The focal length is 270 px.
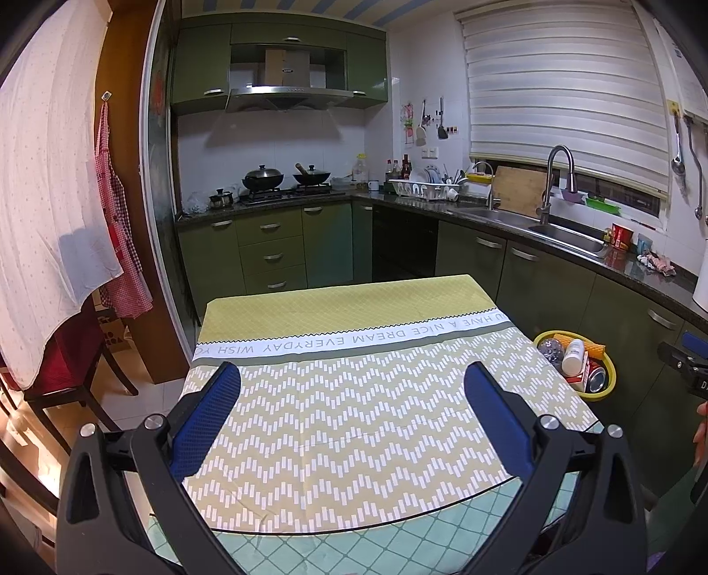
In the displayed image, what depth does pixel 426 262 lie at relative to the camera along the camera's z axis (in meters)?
1.445

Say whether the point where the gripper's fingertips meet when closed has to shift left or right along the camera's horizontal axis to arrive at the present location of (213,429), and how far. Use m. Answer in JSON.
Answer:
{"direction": "left", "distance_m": 0.052}

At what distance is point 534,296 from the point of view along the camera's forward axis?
0.896 meters

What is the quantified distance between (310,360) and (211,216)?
1.518 meters

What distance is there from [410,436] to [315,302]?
35.5 cm

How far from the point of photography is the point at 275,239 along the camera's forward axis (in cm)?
182.4

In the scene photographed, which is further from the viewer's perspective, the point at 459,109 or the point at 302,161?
the point at 302,161

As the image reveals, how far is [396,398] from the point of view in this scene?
1.146ft

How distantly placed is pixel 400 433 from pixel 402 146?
2.296 m

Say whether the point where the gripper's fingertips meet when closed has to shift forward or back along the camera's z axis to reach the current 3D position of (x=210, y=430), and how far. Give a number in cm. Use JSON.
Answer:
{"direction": "back", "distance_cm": 4.8}

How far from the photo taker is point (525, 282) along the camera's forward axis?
92.5 centimetres

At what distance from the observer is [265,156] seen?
200.6 cm

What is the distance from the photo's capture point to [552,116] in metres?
0.996

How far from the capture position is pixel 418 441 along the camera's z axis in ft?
0.928

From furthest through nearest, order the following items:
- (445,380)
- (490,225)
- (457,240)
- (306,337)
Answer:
(457,240), (490,225), (306,337), (445,380)

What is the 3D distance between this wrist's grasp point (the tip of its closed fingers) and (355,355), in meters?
0.317

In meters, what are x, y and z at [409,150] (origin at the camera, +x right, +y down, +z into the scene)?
(0.486, -1.172, 2.045)

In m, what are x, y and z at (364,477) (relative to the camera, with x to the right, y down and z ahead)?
(0.014, 0.202, 0.242)

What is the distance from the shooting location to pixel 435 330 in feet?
1.614

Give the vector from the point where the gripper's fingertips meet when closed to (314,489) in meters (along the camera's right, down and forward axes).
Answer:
(-0.039, 0.176, 0.098)

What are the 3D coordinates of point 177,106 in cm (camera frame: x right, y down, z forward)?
(-123.9, -130.0, 130.3)

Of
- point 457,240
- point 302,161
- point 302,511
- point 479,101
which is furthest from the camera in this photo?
point 302,161

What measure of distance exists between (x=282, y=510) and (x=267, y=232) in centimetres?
176.7

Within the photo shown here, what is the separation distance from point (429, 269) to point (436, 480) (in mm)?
1289

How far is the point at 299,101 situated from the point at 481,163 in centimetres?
144.6

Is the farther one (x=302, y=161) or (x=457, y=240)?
(x=302, y=161)

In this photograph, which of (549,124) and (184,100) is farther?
(184,100)
